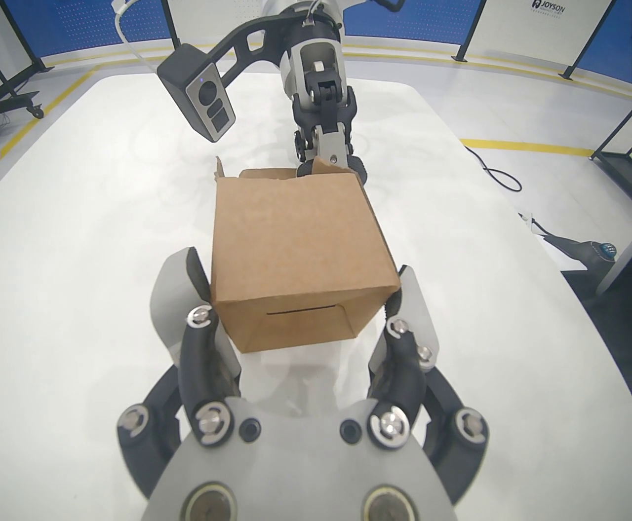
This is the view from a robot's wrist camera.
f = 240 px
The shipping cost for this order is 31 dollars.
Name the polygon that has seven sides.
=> A heptagon
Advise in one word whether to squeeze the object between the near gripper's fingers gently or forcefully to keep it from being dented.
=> Gently
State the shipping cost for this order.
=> The shipping cost is 31 dollars.
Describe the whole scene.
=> A brown cardboard box sits on a white table between the fingers of a gripper in the foreground. Another robotic arm reaches toward the box from the far side. Behind the table are a pale floor with yellow lines and blue and white panels.
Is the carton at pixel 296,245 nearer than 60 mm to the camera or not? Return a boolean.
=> False
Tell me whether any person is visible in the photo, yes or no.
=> No, no person is visible in the photo.
